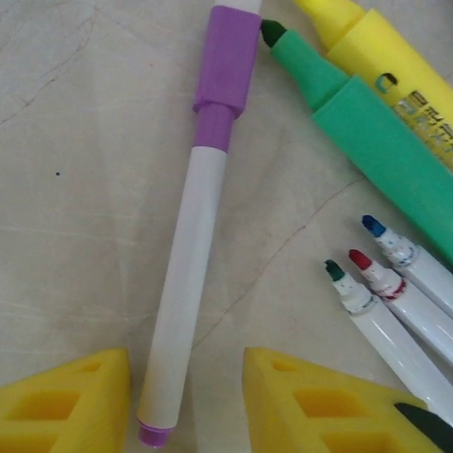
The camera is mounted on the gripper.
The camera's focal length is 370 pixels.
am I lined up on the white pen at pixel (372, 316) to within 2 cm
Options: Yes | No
No
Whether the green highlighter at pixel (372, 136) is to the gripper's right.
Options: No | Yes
Yes
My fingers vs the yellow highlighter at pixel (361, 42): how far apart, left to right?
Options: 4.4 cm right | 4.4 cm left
4.4 cm right
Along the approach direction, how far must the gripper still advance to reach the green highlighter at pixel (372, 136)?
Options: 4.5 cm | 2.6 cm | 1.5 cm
2.6 cm
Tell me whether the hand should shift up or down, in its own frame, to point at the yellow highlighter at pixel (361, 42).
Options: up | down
up
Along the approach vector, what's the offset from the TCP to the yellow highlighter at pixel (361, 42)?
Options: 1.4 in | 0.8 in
1.4 in
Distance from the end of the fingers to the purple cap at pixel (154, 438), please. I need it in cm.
1.8 cm.
